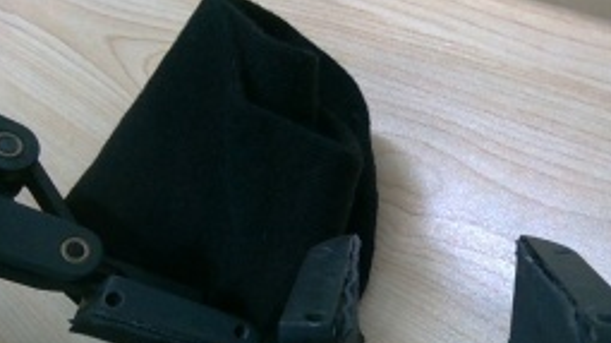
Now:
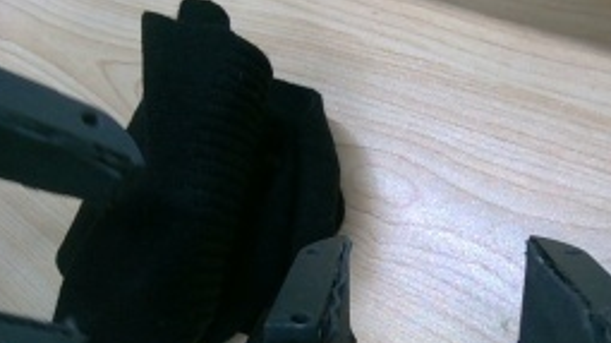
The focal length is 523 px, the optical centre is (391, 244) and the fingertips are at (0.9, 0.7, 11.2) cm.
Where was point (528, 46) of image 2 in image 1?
[564, 29]
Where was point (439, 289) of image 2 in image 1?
[465, 285]
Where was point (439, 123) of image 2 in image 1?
[467, 109]
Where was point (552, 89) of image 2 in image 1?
[589, 75]
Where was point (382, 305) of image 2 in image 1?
[403, 301]
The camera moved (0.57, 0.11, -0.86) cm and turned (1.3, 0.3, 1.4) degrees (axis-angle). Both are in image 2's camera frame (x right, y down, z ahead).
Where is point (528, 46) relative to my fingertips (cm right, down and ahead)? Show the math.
Same point in image 1: (564, 29)
Lens distortion: small
With the camera's turn undone = (564, 29) rotated by (-1.3, -0.3, -1.4) degrees = (554, 39)
Disparity in x = 554 - 528 = 26 px
Pixels from centre = 554 - 391 = 163 px
Depth = (focal length * move right - pixels from centre * move ahead) / disparity = (523 * 0.57 - 163 * (-0.86)) / 26 = (298.11 - (-140.18)) / 26 = 438.29 / 26 = 16.9 cm
Right of the camera = (x - centre x) * depth / focal length = (528 - 391) * 16.9 / 523 = 4.4 cm
Down from the camera = (y - centre y) * depth / focal length = (46 - 244) * 16.9 / 523 = -6.4 cm
From the fingertips = (right, down, depth) - fingertips = (4.4, -6.4, 16.9) - (0.9, 0.7, 11.2) = (3.5, -7.1, 5.7) cm
Between the fingers? no
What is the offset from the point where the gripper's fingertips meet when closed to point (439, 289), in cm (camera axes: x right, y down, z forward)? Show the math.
Same point in image 1: (465, 285)
Lens distortion: small
With the camera's turn undone = (465, 285) rotated by (-1.3, -0.3, -1.4) degrees = (463, 295)
Disparity in x = 463 - 439 = 24 px
Pixels from centre = 463 - 391 = 72 px
Depth = (focal length * move right - pixels from centre * move ahead) / disparity = (523 * 0.57 - 72 * (-0.86)) / 24 = (298.11 - (-61.92)) / 24 = 360.03 / 24 = 15.0 cm
Right of the camera = (x - centre x) * depth / focal length = (439 - 391) * 15.0 / 523 = 1.4 cm
Down from the camera = (y - centre y) * depth / focal length = (289 - 244) * 15.0 / 523 = 1.3 cm
From the fingertips = (right, down, depth) - fingertips = (1.4, 1.3, 15.0) - (0.9, 0.7, 11.2) = (0.5, 0.6, 3.8) cm
Between the fingers? no
